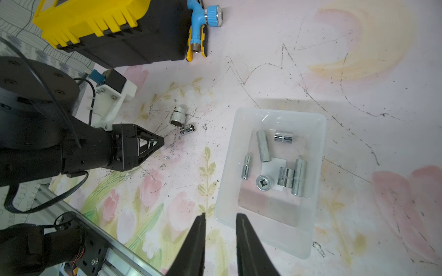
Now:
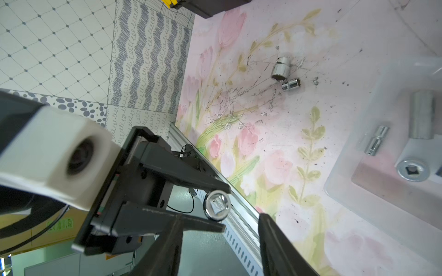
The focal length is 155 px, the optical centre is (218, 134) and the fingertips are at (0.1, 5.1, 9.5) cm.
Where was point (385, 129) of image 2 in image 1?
[249, 158]
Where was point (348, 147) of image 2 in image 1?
[229, 175]
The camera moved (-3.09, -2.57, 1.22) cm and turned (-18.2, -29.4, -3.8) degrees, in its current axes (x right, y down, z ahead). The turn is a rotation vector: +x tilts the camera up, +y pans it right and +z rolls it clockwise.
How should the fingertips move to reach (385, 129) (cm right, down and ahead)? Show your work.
Match in image 1: (249, 158)
Lens distortion: small
With the camera's turn undone = (249, 158) rotated by (18.2, 29.4, 3.8) degrees = (351, 113)
Disparity in x = 351 - 385 = -34 px
Pixels from centre = 351 - 218 = 133 px
Depth = (focal length · move right - pixels from centre · move ahead) / disparity = (155 · (-3.09) - 133 · 1.22) / (-34) = (-478.95 - 162.26) / (-34) = -641.21 / (-34) = 18.9 cm
Right of the camera = (x - centre x) · depth / focal length = (385 - 218) · 18.9 / 155 = 20.4 cm
Down from the camera = (y - centre y) · depth / focal length = (129 - 134) · 18.9 / 155 = -0.6 cm
Offset = (right, down, depth) - fingertips = (20.4, -0.6, 18.9) - (0.1, 5.1, 9.5) = (20.3, -5.7, 9.4) cm
If I closed now, would that point be between the fingertips? no
